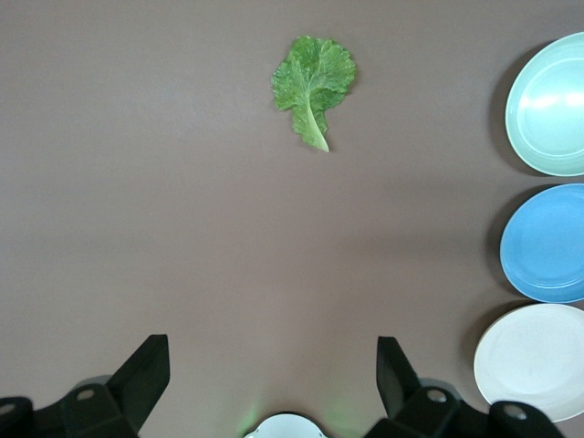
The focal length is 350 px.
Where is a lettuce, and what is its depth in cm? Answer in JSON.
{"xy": [311, 81], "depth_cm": 53.5}
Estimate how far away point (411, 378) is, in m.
0.118
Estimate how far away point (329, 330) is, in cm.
64.6
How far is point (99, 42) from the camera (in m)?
0.560
